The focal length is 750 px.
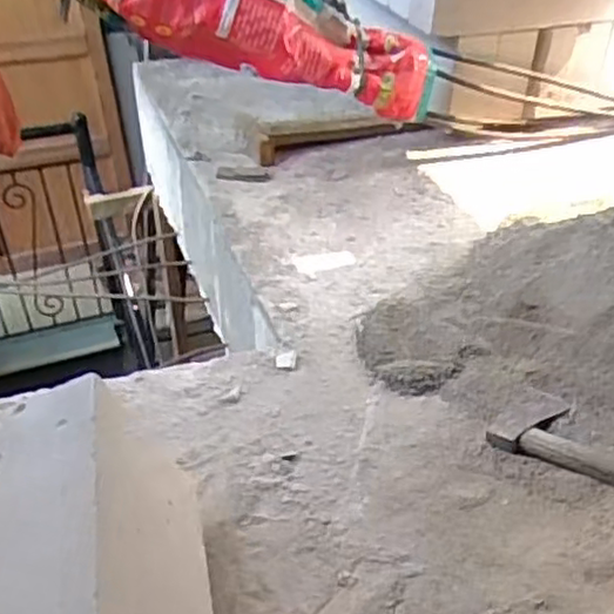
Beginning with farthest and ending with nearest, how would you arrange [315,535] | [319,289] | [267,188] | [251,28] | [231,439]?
1. [267,188]
2. [251,28]
3. [319,289]
4. [231,439]
5. [315,535]

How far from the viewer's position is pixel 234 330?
1.533 m

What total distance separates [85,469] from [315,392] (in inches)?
17.86

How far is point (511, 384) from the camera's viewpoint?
3.287ft

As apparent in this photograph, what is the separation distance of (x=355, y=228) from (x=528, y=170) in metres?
0.598

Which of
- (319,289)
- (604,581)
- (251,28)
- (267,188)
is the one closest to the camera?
(604,581)

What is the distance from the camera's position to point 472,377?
3.389ft

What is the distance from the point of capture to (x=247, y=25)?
4.506ft

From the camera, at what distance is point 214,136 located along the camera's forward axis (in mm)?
1724

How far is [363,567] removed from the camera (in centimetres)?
79.4

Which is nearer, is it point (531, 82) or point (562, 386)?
point (562, 386)

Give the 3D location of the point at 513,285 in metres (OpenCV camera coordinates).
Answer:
(0.320, -0.032, 1.154)

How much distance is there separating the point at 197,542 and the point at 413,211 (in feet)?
2.919

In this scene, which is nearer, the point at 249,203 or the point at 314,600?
the point at 314,600

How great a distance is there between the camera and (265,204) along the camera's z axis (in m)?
1.470

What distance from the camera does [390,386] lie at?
1.035 metres

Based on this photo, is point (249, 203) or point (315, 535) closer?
point (315, 535)

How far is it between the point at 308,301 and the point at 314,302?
0.034 feet

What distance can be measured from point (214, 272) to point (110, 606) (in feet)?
3.681

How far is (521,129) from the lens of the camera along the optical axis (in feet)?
5.556

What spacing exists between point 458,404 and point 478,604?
305 millimetres

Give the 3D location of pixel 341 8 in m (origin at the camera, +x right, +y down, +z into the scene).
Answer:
(0.066, -0.527, 1.426)

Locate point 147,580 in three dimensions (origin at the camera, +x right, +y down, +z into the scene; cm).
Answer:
(-13.1, 22.5, 60.9)
